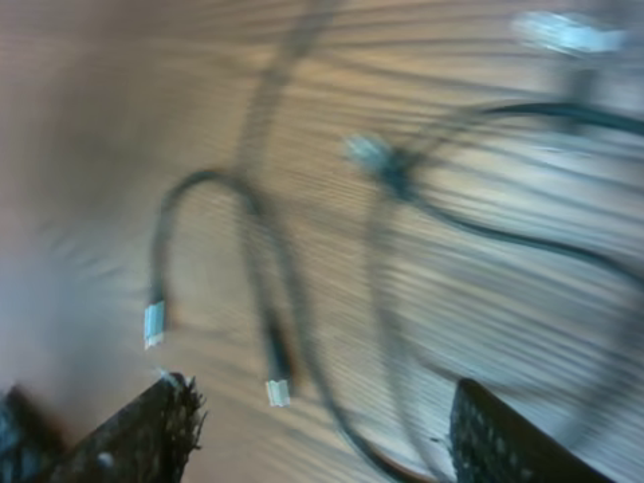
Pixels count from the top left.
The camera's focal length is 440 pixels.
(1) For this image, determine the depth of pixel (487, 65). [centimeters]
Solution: roughly 15.9cm
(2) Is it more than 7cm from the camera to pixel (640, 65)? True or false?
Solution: true
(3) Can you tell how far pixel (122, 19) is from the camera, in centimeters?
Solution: roughly 29.2cm
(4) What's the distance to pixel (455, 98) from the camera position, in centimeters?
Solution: roughly 16.8cm
